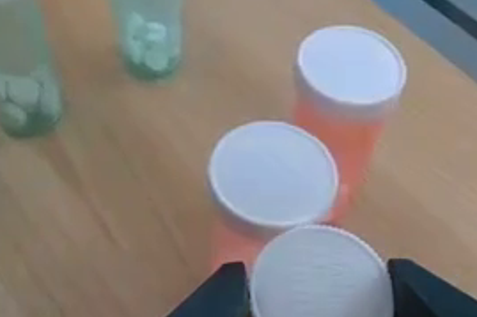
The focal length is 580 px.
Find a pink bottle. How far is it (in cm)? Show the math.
Pixel: (350, 62)
Opposite edges: (297, 101), (378, 137)
Apparent size = √((378 - 297)² + (137 - 101)²) = 89 px
Real size ≈ 2.2 cm
Depth = focal length · real size / apparent size = 580 · 2.2 / 89 = 14.3 cm
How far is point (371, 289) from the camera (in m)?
0.101
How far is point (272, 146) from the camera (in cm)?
12.6
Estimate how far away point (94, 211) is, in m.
0.176
